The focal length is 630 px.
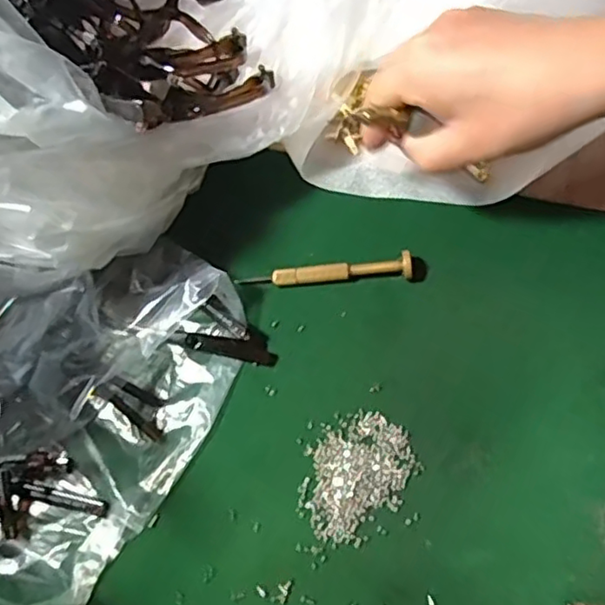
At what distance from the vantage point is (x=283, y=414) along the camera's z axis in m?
0.32

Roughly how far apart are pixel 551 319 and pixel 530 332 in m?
0.01

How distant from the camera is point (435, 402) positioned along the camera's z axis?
311mm

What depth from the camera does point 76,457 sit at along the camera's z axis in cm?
31.6

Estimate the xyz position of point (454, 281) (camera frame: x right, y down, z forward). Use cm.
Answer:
(8.2, -1.1, 33.5)

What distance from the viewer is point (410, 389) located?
0.31 meters

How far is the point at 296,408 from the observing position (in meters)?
0.32

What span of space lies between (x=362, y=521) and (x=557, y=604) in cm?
9.0

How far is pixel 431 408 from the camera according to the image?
310 millimetres

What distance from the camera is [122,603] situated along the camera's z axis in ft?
0.95

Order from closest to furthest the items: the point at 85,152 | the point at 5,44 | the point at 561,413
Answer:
the point at 5,44, the point at 85,152, the point at 561,413

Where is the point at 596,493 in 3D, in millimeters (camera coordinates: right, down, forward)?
(135, 87, 287)

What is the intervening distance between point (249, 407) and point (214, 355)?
33 millimetres

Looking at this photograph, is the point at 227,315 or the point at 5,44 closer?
the point at 5,44

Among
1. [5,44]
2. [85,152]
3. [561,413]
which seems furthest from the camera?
[561,413]

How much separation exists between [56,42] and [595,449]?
0.36m

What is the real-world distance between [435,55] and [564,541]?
221 mm

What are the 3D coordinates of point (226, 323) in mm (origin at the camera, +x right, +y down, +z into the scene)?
(-39, 11, 323)

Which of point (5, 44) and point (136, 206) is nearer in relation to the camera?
point (5, 44)

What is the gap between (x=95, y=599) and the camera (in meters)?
0.29

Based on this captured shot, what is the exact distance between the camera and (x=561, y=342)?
31.8 centimetres

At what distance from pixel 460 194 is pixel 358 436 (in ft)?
0.48
